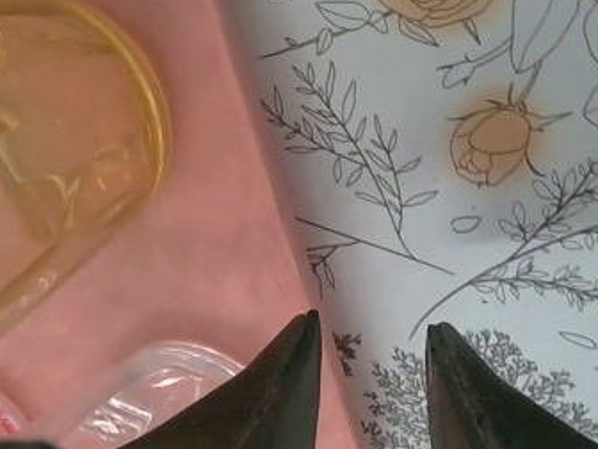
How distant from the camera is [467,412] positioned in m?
0.090

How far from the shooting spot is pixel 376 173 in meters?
0.164

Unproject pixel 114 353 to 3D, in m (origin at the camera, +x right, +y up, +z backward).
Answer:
(-0.054, -0.038, -0.213)

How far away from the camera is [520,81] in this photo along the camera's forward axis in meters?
0.144

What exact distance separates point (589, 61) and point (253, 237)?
0.294 ft

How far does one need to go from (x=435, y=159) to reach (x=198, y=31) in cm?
6.1

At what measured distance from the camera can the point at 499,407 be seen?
0.303 ft

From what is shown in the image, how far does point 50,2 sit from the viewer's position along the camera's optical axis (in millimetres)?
167

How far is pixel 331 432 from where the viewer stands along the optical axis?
19.2cm

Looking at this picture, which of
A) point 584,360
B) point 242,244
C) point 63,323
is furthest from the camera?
point 63,323

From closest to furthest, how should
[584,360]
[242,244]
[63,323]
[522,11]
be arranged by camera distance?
[522,11] → [584,360] → [242,244] → [63,323]

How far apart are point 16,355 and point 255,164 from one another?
0.111m

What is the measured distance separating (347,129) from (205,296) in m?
0.062

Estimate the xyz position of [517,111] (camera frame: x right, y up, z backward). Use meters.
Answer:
(0.047, 0.024, -0.146)

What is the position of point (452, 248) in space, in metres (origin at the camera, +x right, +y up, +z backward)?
(0.037, -0.006, -0.163)

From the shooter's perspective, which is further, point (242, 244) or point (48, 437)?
point (48, 437)

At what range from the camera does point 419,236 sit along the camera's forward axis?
6.52 inches

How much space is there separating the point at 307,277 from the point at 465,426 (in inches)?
3.73

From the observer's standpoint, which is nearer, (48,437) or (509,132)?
(509,132)

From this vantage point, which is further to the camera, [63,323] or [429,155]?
[63,323]

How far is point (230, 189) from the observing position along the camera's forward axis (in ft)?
0.580

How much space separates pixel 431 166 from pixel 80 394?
135 mm

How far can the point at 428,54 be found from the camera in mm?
149
